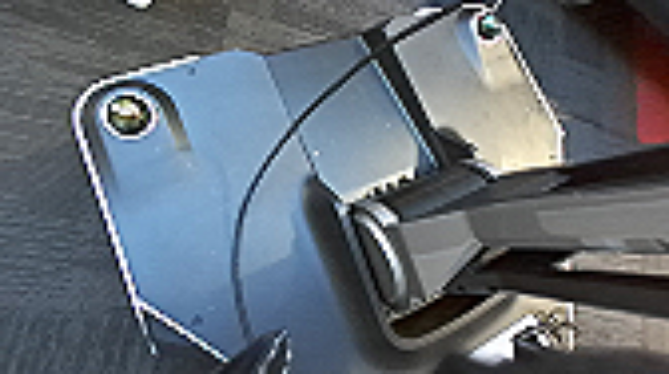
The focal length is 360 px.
### Please compute the straight-line distance between the point at (217, 300) and the point at (101, 93). (Unit: centimetres) Leave out the unit.
25.2

### closest to cam between the point at (101, 93) and the point at (444, 117)?
point at (101, 93)

### How far is the point at (169, 228) from where the picture was taken? (Unit: centimetres) Leave out the unit.
37.8

### Depth reading at the point at (244, 73)? (Unit: centimetres) Leave out the unit.
43.5

